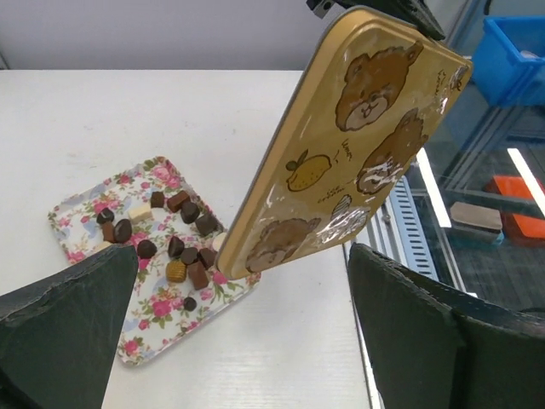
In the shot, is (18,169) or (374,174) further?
(18,169)

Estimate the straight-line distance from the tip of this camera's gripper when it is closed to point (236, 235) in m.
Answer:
0.080

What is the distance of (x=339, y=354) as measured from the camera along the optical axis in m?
0.469

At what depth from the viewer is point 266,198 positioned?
209mm

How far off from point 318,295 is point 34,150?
560 mm

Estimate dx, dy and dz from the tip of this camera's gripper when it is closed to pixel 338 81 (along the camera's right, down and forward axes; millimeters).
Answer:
(44, -78, 29)

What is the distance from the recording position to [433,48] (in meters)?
0.211

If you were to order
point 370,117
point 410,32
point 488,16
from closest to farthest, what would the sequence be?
point 410,32 → point 370,117 → point 488,16

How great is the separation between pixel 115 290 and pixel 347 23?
145mm

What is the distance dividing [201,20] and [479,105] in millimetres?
611

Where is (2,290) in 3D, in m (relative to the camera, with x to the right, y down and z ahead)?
(-0.375, 0.120, 0.481)

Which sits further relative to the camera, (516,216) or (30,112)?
(30,112)

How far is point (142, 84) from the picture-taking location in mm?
771

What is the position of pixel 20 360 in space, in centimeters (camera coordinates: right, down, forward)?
(-5.2, 3.2, 7.1)

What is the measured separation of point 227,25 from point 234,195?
0.414 meters

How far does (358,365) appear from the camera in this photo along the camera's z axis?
46.3 centimetres

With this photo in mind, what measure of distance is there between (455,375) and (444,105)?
0.232 meters

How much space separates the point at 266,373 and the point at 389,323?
381 millimetres

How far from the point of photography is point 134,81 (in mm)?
777

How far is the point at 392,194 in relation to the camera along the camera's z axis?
0.635 metres

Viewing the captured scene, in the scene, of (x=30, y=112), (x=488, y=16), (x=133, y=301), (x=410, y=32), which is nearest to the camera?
(x=410, y=32)

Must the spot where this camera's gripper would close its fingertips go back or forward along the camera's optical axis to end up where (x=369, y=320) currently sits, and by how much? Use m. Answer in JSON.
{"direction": "back", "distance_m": 0.019}

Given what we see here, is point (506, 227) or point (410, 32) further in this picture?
point (506, 227)

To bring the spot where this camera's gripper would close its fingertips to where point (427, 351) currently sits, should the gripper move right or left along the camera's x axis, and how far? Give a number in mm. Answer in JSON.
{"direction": "right", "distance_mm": 49}

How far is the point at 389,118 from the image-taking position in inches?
9.16

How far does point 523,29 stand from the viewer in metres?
0.830

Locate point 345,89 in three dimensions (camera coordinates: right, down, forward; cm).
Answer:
(3.5, -5.6, 18.4)
